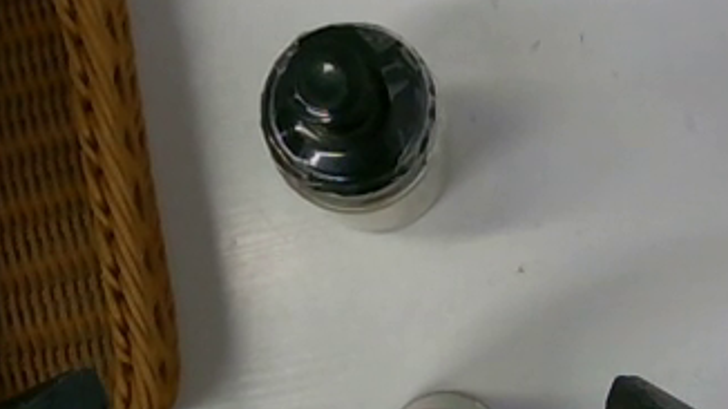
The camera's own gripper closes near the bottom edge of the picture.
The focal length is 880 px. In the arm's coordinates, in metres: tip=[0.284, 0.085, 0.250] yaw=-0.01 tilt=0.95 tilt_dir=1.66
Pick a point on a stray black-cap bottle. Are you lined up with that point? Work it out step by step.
Stray black-cap bottle: pixel (351, 124)
Spot straight below the gripper: (454, 362)
Gap right in the picture: about -0.022 m
Gap up in the picture: about 0.076 m
Picture right, in the arm's axes = (cos(yaw), sin(yaw)) = (cos(-0.01), sin(-0.01)) = (1.000, -0.010)
Picture up, in the arm's axes = (-sin(yaw), cos(yaw)) = (0.010, 1.000)
Move = gap right * picture right + gap up * picture up = -0.022 * (1.000, -0.010) + 0.076 * (0.010, 1.000) = (-0.021, 0.076) m
Goal = tip + move = (0.284, 0.085) + (-0.021, 0.076) = (0.263, 0.161) m
Distance to move = sqrt((-0.021)^2 + 0.076^2) = 0.079 m
Lined up (within 0.02 m)? 0.079 >= 0.02, so no
